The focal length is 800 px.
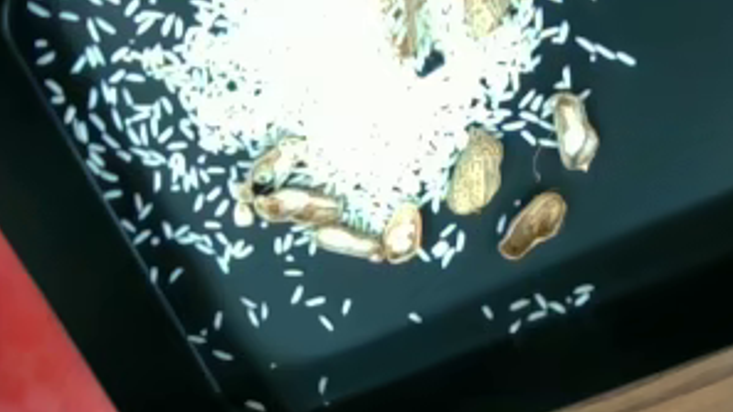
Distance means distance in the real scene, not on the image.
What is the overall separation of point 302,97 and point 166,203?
58 mm

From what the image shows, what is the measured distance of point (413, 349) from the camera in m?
0.267

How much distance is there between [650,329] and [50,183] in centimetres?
18.8

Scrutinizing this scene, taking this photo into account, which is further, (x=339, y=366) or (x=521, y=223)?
(x=339, y=366)

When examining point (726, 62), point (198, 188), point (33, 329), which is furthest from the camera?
point (33, 329)

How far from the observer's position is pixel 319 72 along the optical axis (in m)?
0.241

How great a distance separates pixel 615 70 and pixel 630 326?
0.261 ft

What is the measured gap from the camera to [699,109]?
23.2 cm

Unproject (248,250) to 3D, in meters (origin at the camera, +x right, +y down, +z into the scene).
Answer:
(-0.038, 0.015, 0.263)

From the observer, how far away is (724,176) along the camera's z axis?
237 mm

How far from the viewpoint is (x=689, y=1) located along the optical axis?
224mm

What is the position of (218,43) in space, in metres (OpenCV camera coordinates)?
(-0.043, -0.048, 0.245)

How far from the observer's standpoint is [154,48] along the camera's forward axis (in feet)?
0.815

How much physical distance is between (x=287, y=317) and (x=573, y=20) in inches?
5.15

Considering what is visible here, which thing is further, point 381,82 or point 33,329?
point 33,329

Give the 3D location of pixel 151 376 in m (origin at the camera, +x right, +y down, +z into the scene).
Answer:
(-0.068, 0.055, 0.260)

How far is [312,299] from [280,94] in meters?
0.068

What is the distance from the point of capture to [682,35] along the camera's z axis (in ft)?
0.743

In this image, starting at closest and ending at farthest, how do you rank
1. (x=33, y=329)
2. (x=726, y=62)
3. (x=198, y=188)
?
(x=726, y=62) → (x=198, y=188) → (x=33, y=329)

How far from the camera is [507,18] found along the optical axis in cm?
22.9

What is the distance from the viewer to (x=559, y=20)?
22.9 cm

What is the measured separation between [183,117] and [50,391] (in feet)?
0.372
